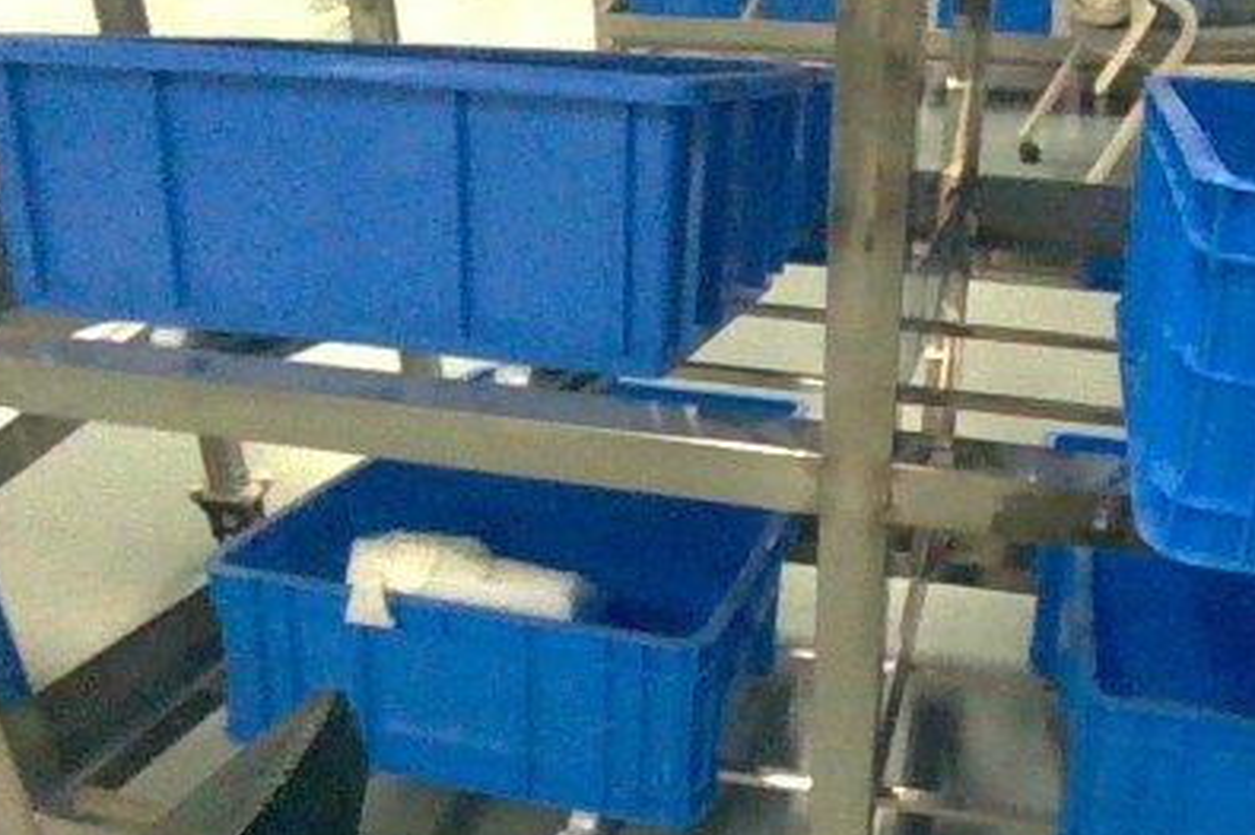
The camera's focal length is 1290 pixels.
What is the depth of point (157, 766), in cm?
118.9
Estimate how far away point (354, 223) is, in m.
0.758
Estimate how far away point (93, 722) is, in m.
1.076
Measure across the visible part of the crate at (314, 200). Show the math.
Physical size ~ 51.4 cm
Endpoints: (1, 187), (782, 221)
Apparent size = sqrt((782 - 1)**2 + (221 - 187)**2) = 782 px
